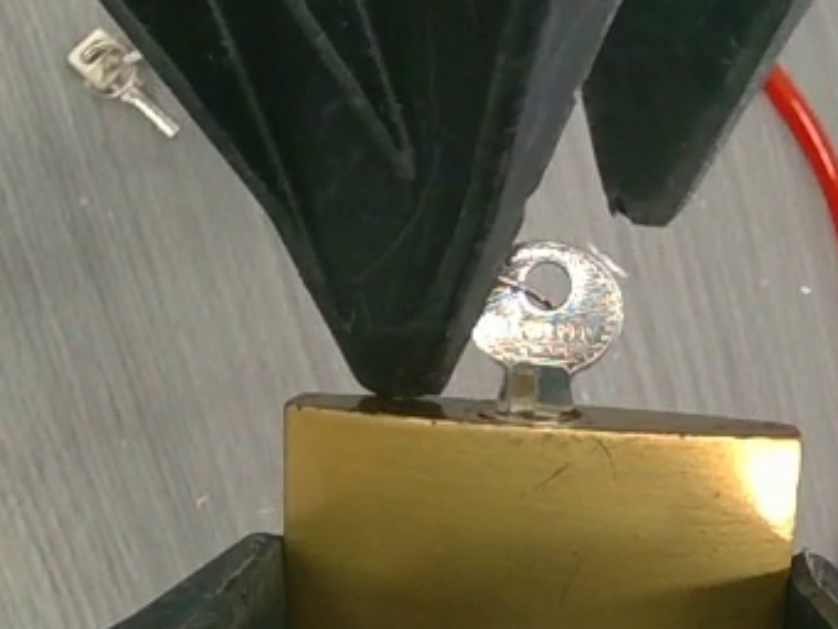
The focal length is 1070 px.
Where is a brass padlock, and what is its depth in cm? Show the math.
Pixel: (543, 541)
Edge pixels: (286, 505), (791, 533)
Apparent size = √((791 - 286)² + (533 - 505)²) = 506 px
Real size ≈ 6.4 cm
Distance from the camera = focal length × real size / apparent size = 1070 × 6.4 / 506 = 13.5 cm
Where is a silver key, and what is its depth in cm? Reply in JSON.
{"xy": [94, 57], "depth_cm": 35.5}
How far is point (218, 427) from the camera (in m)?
0.380
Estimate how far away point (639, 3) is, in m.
0.164
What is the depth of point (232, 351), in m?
0.383
